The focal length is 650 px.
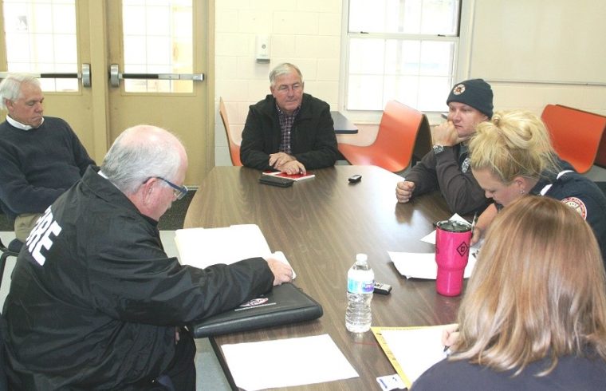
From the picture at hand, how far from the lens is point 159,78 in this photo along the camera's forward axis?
17.5 feet

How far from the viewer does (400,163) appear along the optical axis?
461cm

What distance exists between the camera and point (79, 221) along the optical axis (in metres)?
1.59

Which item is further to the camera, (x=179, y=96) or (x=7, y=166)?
(x=179, y=96)

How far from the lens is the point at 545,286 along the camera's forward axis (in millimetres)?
1031

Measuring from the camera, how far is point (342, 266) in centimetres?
201

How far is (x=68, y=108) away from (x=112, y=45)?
0.62m

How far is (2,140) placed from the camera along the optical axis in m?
2.94

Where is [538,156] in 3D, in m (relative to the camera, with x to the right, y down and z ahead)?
(0.71, -0.12, 1.96)

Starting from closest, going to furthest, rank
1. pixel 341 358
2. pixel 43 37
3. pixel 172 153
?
pixel 341 358, pixel 172 153, pixel 43 37

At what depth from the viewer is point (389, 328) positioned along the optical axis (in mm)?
1588

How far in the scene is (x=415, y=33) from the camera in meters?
5.44

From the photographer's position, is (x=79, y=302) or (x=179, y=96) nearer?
(x=79, y=302)

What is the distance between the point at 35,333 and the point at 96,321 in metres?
0.16

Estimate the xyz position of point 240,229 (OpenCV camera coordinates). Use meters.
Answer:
(-0.22, 0.12, 2.30)

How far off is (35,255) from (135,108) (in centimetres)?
386

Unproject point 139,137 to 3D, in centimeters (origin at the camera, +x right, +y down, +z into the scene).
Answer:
(-43, -15, 171)

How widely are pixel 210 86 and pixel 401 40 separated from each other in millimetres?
1642

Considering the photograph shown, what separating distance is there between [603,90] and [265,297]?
4839 millimetres

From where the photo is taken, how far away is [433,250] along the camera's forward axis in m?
2.19

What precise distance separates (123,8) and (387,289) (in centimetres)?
414

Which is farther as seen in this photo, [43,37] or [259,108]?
[43,37]

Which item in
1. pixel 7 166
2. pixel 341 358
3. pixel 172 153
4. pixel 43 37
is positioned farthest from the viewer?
pixel 43 37
